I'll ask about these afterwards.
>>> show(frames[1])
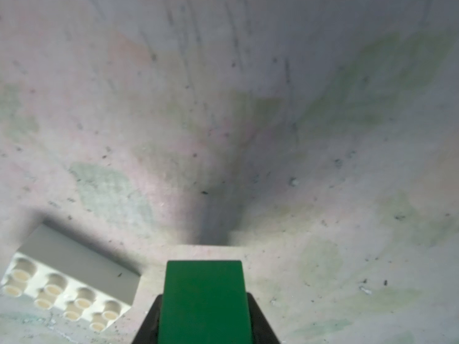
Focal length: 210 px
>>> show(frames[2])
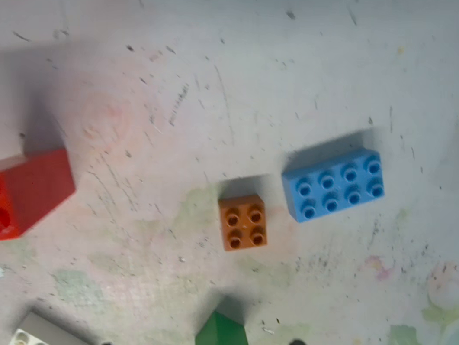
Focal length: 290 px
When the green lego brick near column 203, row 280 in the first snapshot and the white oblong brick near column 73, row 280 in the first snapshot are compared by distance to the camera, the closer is the green lego brick.
